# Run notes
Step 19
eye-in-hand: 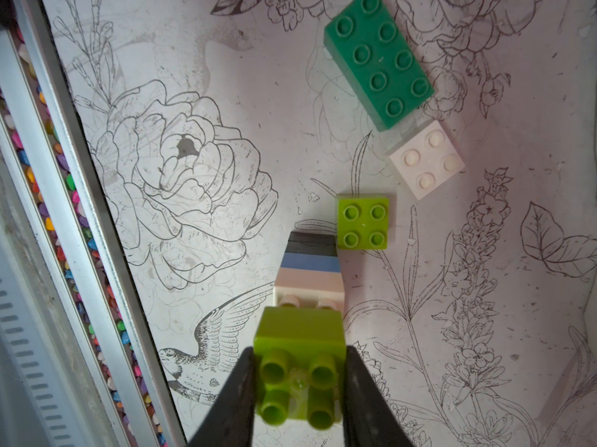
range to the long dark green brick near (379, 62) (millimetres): 138
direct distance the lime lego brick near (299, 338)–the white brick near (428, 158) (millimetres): 121
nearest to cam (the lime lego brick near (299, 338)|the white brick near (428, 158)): lime lego brick
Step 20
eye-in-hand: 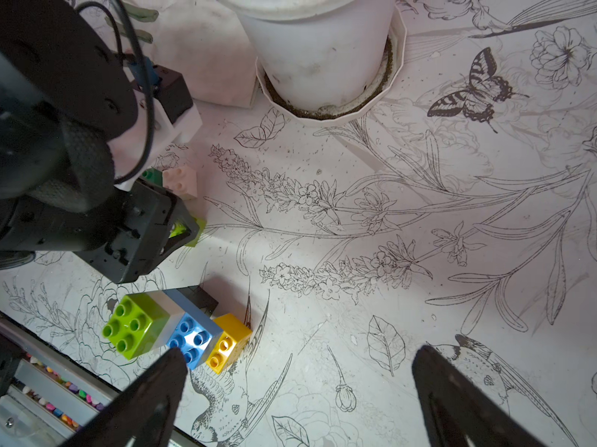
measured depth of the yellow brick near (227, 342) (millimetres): 227
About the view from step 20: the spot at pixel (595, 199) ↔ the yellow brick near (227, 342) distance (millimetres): 349
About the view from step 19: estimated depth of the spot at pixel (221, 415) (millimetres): 65
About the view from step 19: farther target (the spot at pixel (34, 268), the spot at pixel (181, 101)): spot at pixel (34, 268)
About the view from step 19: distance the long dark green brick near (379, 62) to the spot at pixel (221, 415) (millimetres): 162
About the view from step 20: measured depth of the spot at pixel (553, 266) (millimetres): 223
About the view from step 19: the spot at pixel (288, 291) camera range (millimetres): 111
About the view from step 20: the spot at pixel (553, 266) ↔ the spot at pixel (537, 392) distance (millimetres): 100
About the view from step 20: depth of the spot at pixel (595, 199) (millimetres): 224
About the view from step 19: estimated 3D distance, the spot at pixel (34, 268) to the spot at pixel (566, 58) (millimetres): 395
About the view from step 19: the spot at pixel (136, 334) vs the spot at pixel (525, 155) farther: spot at pixel (136, 334)
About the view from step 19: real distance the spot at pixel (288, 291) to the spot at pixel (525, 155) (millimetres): 172
